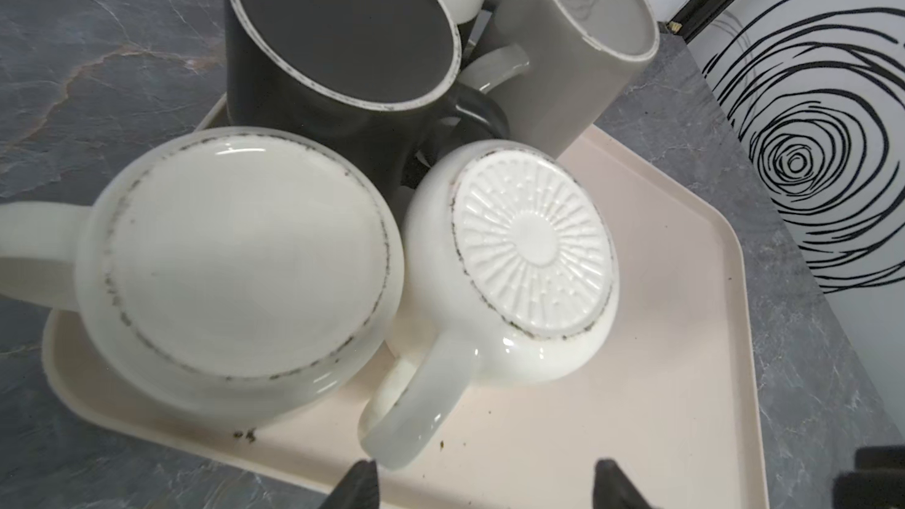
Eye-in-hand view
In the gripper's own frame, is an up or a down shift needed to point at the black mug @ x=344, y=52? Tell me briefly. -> It's up in the gripper's frame.
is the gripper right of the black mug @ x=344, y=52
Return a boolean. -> true
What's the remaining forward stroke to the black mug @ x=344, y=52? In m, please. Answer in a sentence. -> In the gripper's forward direction, the gap from the tips to the black mug @ x=344, y=52 measures 0.087 m.
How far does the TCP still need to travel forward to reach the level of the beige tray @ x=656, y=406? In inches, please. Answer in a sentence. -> To be level with the beige tray @ x=656, y=406, the gripper must still advance 5.2 in.
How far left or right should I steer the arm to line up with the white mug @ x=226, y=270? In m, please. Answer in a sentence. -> Measured sideways from the fingers, the position of the white mug @ x=226, y=270 is 0.068 m left.
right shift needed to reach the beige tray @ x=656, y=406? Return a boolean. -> true
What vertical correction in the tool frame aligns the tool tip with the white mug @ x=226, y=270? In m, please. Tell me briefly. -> Go 0.033 m up.
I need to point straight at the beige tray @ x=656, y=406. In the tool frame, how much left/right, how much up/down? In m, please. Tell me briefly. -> Move 0.113 m right and 0.121 m down.
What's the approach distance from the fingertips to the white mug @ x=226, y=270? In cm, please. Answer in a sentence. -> The forward distance from the fingertips along the tool axis to the white mug @ x=226, y=270 is 3.4 cm.
